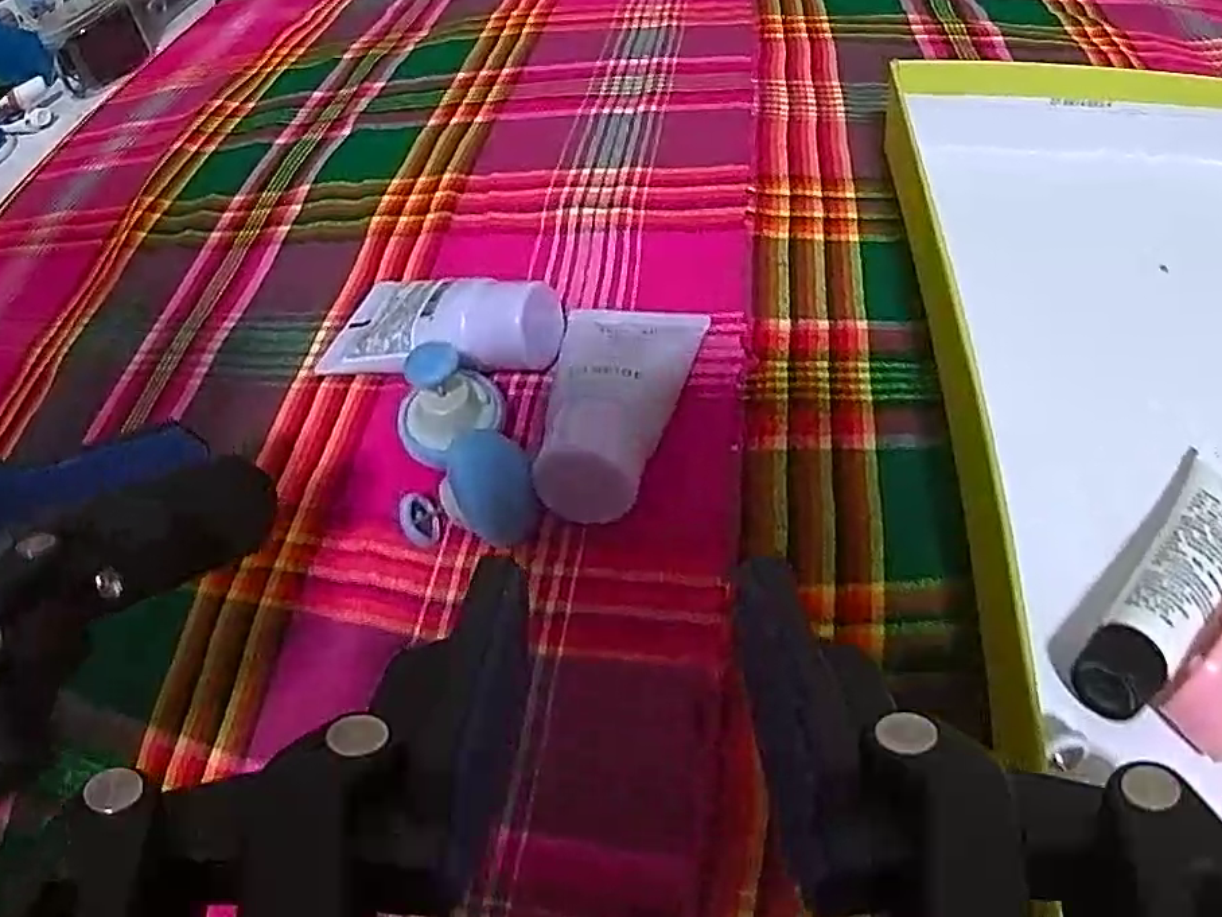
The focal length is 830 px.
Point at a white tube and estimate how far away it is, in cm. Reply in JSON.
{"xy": [623, 365], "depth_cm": 19.2}
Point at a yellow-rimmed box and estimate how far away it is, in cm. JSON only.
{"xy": [1154, 268], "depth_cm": 20.7}
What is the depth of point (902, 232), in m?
0.236
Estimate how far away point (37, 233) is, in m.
0.324
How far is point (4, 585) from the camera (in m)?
0.086
